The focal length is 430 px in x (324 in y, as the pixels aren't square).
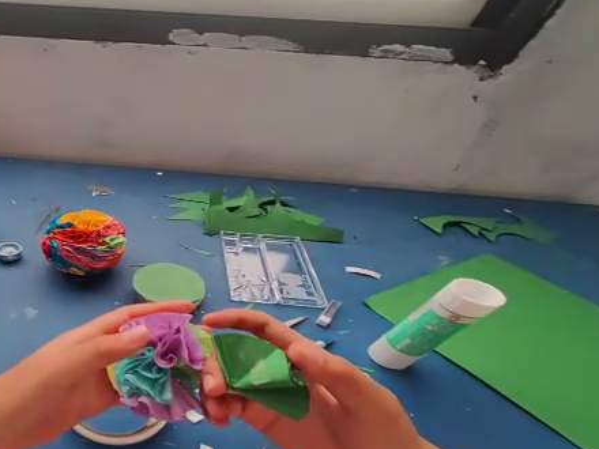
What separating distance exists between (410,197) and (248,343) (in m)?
0.567

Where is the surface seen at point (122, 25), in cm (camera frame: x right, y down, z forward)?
(-19.8, -31.1, 50.0)

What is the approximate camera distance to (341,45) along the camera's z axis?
587mm

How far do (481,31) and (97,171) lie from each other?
482mm

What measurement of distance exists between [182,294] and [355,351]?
152mm

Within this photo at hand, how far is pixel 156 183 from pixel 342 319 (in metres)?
0.317

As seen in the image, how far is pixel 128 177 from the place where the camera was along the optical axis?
566 millimetres

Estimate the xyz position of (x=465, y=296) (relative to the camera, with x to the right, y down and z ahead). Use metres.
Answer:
(0.096, 0.062, 0.337)

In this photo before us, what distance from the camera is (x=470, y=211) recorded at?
0.712 meters

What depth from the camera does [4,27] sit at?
45.9 centimetres

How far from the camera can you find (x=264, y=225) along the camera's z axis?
0.520 meters

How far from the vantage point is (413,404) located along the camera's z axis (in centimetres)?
37.4

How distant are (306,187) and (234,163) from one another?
0.113 metres

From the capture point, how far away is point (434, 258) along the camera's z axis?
57.2 centimetres

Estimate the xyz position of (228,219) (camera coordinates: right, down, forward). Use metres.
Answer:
(-0.076, -0.010, 0.507)

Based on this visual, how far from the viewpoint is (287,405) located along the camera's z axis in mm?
196

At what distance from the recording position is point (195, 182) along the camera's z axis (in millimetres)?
592

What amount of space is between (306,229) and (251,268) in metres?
0.113
